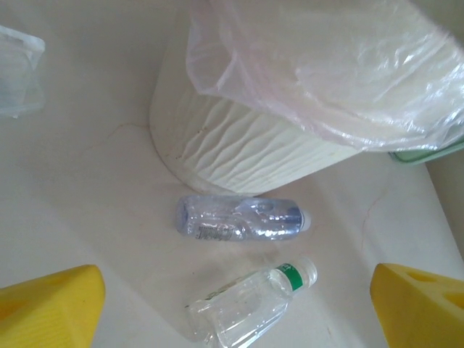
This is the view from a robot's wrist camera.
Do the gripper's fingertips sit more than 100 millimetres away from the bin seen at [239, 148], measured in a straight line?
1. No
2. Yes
2
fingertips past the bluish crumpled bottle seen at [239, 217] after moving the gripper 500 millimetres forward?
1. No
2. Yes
2
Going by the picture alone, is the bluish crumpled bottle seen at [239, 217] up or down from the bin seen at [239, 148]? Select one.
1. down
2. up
1
